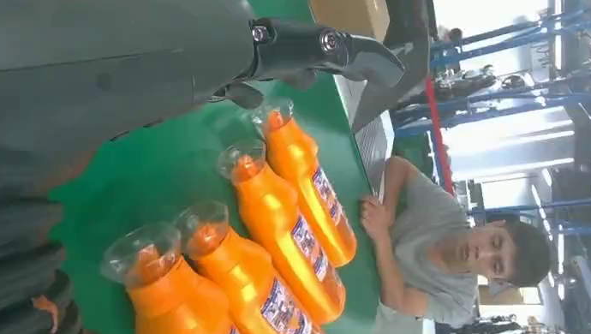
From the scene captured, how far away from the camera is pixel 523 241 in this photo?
0.813 m

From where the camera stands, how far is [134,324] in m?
0.283

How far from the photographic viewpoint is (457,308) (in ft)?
3.155

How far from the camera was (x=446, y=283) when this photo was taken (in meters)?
0.959

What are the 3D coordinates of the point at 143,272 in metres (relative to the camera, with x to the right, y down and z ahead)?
(-0.101, 0.071, 0.249)

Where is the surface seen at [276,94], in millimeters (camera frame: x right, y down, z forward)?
(-29, -112, 584)

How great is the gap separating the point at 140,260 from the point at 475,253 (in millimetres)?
829

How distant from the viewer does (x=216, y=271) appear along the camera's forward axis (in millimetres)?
330

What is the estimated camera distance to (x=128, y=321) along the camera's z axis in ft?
0.922

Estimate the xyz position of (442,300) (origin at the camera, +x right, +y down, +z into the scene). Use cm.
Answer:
(39.3, 35.5, 95.9)

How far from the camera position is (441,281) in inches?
37.80

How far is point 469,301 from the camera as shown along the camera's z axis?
3.191 feet

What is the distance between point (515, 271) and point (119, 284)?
2.757 feet

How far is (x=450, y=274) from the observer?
0.947 metres
